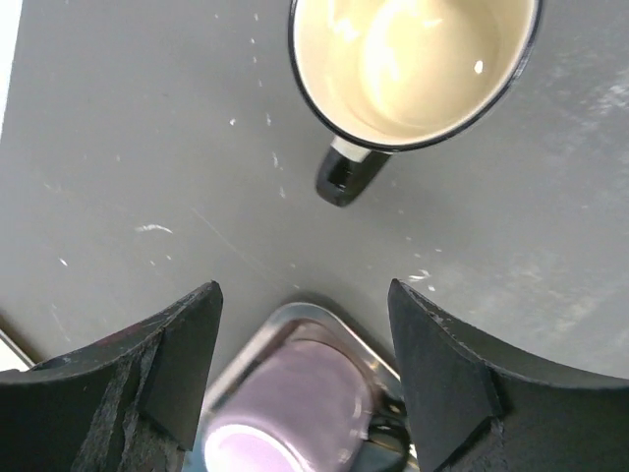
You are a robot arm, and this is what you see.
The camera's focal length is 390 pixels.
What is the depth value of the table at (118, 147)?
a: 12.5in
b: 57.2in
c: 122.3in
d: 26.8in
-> a
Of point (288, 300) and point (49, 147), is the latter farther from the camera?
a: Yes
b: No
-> a
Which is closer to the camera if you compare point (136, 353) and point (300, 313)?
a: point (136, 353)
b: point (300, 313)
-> a
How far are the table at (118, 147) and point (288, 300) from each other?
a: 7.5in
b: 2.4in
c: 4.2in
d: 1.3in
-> a
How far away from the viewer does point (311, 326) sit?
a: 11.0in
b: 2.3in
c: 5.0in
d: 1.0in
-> a
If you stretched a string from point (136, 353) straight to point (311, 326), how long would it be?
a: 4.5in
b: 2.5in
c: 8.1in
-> c
